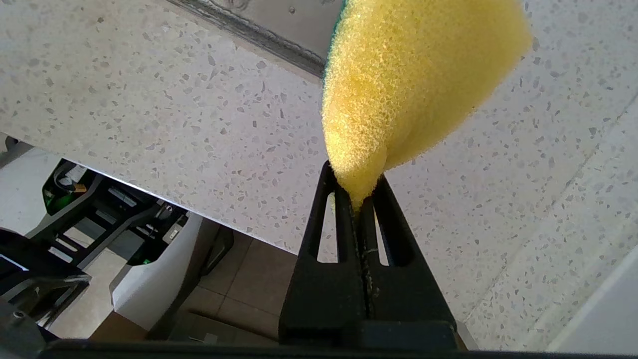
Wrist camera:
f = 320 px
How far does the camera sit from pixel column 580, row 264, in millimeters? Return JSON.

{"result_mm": 174}

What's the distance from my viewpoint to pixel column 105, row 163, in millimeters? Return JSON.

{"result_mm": 186}

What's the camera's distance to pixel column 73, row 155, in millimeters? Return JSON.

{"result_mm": 184}

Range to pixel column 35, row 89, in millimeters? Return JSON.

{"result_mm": 172}

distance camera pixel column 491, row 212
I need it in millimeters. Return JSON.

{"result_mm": 204}

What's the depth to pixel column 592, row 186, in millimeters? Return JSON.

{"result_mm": 185}

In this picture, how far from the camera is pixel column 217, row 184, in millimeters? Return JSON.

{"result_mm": 192}

